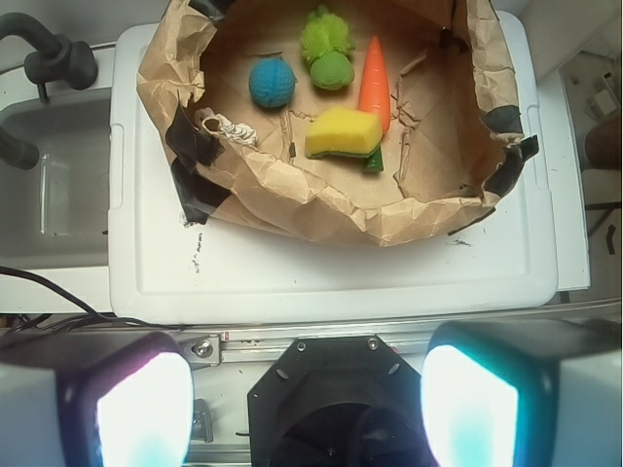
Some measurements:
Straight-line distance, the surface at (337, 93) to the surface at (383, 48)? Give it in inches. approximately 2.4 in
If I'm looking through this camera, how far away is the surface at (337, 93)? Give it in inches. approximately 11.5 in
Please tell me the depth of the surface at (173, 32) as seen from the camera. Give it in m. approximately 0.189 m
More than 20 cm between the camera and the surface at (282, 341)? yep
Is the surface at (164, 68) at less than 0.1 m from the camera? nope
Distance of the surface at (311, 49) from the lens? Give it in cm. approximately 27.9 cm
